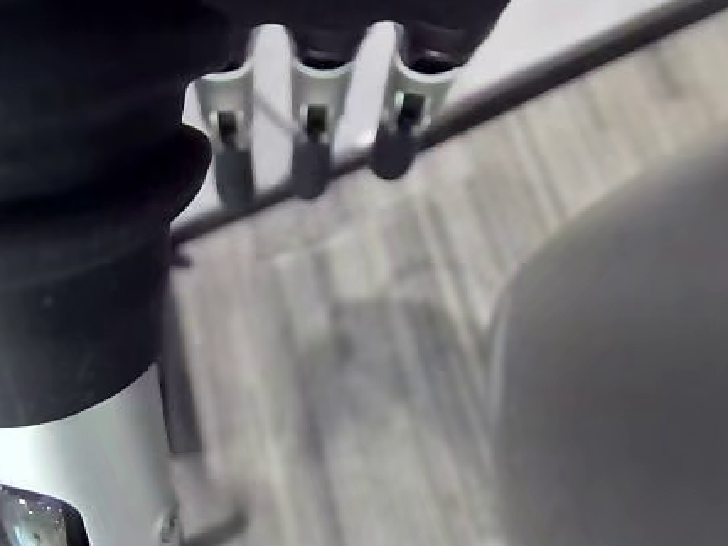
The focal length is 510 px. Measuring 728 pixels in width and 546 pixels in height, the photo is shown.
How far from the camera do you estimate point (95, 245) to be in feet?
0.179

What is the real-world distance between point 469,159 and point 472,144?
0.019 m

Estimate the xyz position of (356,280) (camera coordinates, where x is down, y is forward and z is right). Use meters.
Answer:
(0.008, 0.635, -0.011)

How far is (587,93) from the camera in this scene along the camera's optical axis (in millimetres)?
579

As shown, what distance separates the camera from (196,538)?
2.093 feet

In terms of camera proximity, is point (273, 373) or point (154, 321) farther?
point (273, 373)

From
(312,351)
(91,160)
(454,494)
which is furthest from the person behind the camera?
(312,351)

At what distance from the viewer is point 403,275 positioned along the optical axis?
0.617 m

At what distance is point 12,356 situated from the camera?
56 millimetres

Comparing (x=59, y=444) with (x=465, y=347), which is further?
(x=465, y=347)

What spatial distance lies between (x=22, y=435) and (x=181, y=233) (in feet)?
2.336

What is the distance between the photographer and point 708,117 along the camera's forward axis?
0.539m

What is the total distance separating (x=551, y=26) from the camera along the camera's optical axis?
53.9 centimetres

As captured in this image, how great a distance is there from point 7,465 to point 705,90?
0.646m

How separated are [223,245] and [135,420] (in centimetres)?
65.6

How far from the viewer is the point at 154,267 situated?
0.067m

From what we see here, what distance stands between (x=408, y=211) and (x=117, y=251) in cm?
57.9

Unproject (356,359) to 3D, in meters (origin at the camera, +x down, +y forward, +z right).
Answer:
(0.103, 0.616, -0.011)

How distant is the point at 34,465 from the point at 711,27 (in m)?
0.677

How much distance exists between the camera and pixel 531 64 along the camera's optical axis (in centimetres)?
57.6

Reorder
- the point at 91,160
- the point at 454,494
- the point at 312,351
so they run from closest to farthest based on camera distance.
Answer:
the point at 91,160 → the point at 454,494 → the point at 312,351

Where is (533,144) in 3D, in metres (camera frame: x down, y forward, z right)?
(-0.145, 0.591, 0.186)

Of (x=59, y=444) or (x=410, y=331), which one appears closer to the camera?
(x=59, y=444)
